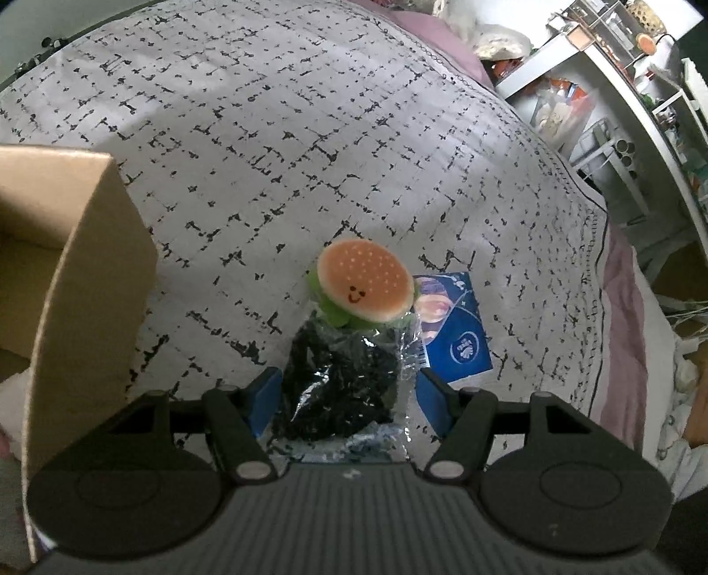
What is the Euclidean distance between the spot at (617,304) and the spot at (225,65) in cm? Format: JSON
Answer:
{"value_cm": 60.9}
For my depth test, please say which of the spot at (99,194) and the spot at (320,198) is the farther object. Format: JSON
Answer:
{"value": "spot at (320,198)"}
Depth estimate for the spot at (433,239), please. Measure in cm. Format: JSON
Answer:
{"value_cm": 25.0}
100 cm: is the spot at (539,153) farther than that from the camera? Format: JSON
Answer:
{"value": false}
